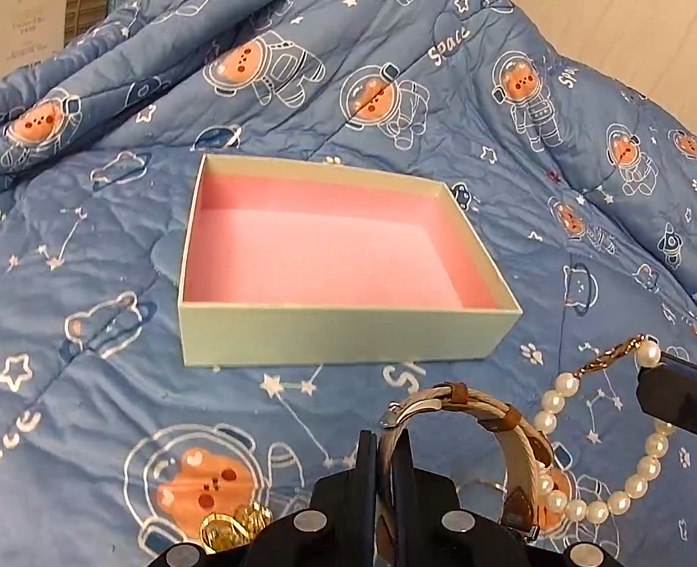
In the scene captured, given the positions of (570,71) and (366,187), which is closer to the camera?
(366,187)

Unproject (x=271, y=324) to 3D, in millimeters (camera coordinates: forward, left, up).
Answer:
(202, 38, -20)

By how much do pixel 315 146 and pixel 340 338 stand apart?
256 millimetres

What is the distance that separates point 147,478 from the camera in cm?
15.8

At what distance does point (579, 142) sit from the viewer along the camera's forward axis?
0.468m

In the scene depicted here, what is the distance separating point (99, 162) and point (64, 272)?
0.140m

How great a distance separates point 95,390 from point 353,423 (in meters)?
0.142

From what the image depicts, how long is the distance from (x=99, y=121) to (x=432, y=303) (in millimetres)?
338

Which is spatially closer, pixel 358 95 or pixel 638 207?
pixel 358 95

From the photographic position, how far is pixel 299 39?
350mm

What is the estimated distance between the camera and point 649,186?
0.463 metres

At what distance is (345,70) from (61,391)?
37.7 centimetres

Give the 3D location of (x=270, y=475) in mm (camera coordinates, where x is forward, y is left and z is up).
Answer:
(178, 39, -89)

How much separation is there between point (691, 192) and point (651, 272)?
0.166 metres

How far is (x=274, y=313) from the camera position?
0.643 feet

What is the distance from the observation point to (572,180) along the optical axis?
1.646 feet

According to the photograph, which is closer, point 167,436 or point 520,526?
point 520,526

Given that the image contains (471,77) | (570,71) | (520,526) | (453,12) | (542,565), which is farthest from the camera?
(570,71)

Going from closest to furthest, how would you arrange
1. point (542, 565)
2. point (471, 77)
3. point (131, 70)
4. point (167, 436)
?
point (542, 565) < point (167, 436) < point (131, 70) < point (471, 77)

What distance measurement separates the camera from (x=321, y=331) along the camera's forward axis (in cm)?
21.3

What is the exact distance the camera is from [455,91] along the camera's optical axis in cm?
44.1

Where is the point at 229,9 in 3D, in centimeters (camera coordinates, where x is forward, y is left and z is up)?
(34.2, 12.7, 28.3)

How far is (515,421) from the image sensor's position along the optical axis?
0.120m
